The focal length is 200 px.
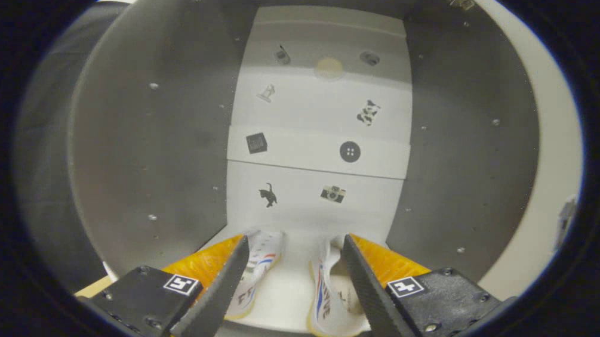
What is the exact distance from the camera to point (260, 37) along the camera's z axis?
1.056 ft

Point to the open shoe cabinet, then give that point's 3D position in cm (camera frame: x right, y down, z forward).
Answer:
(147, 143), at (-15.9, -3.0, 15.7)

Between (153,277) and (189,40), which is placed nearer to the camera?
(153,277)

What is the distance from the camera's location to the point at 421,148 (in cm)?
28.4

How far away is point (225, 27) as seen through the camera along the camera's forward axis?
22.7 cm

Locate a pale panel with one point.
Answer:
[552, 154]

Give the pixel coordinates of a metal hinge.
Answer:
[460,0]

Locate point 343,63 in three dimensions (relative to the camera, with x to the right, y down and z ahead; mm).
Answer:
(86, -234, 322)

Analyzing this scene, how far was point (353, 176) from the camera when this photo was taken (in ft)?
1.125

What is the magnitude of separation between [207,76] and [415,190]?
389 mm

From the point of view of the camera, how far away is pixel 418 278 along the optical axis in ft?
0.228

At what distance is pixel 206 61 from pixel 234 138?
175 mm

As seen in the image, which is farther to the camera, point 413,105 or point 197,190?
point 413,105

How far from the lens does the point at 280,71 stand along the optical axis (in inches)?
13.09

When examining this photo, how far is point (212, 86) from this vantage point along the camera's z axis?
10.11 inches

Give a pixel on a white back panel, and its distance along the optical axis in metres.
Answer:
(319, 107), 0.336 metres

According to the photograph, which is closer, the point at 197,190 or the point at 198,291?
the point at 198,291

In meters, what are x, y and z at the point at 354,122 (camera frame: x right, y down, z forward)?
(0.098, -0.095, 0.334)

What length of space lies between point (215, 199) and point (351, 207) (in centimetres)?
25.2

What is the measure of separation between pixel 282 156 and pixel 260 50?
25.8 cm

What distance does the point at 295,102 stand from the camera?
0.338 m
